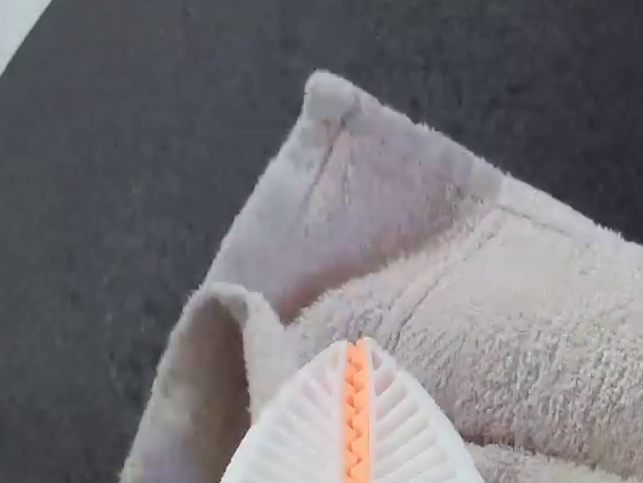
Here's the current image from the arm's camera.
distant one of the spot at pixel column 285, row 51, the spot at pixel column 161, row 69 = spot at pixel column 161, row 69
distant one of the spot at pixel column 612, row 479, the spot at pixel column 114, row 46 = spot at pixel column 114, row 46
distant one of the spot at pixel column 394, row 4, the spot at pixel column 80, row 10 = spot at pixel column 80, row 10
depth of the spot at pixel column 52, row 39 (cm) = 45.5
